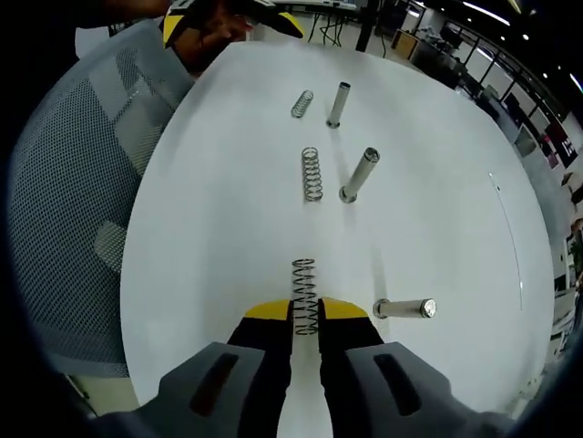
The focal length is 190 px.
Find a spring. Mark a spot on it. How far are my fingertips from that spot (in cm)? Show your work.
Where the fingertips would meet: pixel (304, 304), depth ≈ 12.5 cm
Spring: pixel (304, 298), depth ≈ 13.1 cm
Ahead = object depth - fingertip depth = 13.1 - 12.5 = 0.6 cm
Right of the fingertips ≈ 0.0 cm
Down from the fingertips ≈ -0.2 cm
Total distance = √(ahead² + right² + down²) = √(0.6² + 0.0² + (-0.2)²) = 0.6 cm
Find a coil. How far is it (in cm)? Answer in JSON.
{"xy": [298, 109], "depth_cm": 21.6}
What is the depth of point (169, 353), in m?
0.096
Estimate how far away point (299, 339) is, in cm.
11.7
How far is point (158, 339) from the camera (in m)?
0.099
